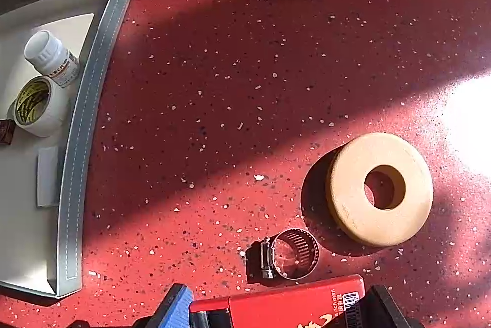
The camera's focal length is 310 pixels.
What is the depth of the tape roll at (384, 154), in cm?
22.6
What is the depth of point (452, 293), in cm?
22.6
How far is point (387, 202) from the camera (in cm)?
22.8
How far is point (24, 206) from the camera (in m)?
0.207
